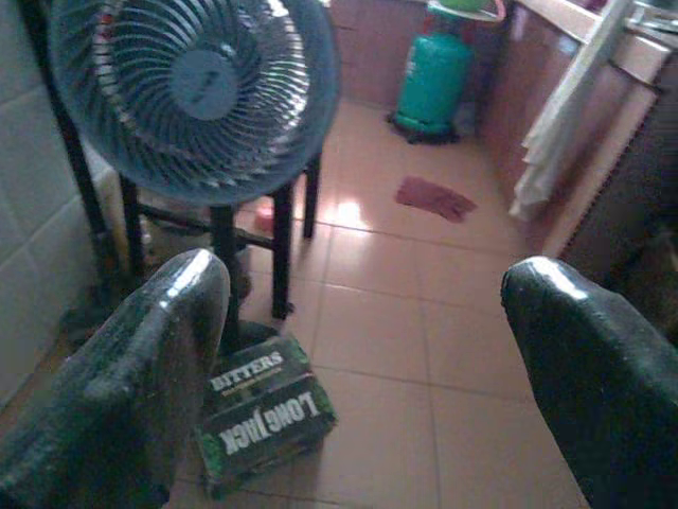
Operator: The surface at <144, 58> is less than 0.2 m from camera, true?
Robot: No
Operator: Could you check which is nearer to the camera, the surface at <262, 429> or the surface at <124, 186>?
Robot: The surface at <262, 429>
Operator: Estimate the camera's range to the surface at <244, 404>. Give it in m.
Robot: 0.727 m
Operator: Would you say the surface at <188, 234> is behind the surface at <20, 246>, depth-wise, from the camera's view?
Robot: Yes
